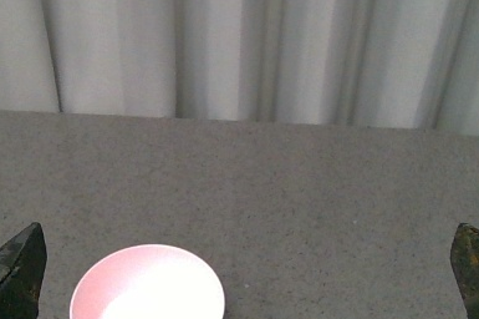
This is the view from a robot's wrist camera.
> From the wrist camera, does the bowl at (149, 317) show up left or right of the gripper? Answer in a sentence.
To bring the tool in line with the bowl at (149, 317), nudge it left.
> How far forward until the jaws are level with the bowl at (149, 317)? Use cm. Answer in a sentence.
Measured along the approach axis, the fingertips are short of the bowl at (149, 317) by 21.1 cm.
> What's the vertical misalignment between the gripper heading and the bowl at (149, 317), seen in the wrist cam? Use cm. Answer in a sentence.
In the eye-in-hand camera, the up/down gap between the gripper's aim and the bowl at (149, 317) is 28.9 cm down.
